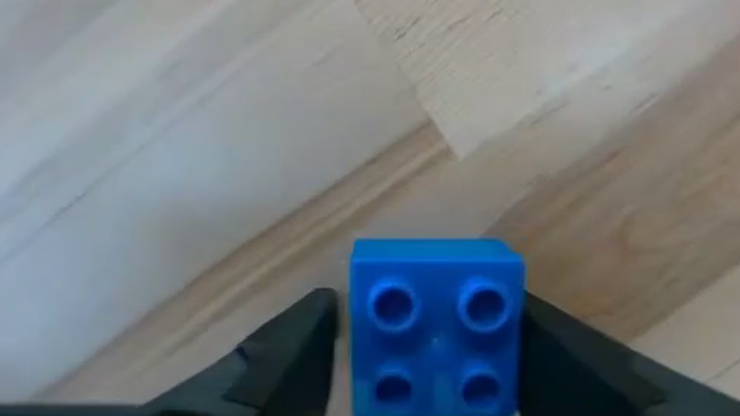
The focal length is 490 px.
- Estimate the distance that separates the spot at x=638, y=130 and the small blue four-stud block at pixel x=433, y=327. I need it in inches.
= 2.3
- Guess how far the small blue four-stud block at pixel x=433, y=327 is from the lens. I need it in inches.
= 3.5
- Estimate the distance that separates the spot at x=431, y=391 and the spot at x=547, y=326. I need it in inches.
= 1.0
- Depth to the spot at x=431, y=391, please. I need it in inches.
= 3.5
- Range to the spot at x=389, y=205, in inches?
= 4.0
